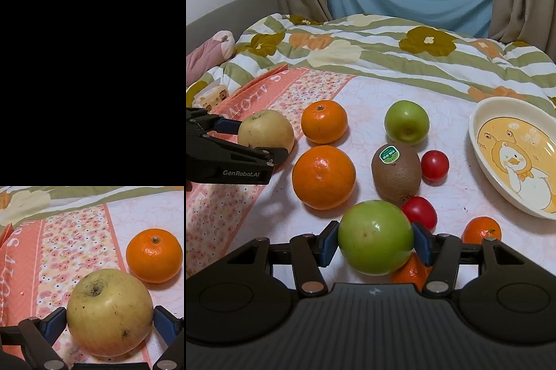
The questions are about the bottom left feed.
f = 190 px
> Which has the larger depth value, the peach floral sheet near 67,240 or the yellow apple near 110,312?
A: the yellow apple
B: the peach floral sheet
B
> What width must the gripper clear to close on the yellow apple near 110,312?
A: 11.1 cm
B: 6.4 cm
B
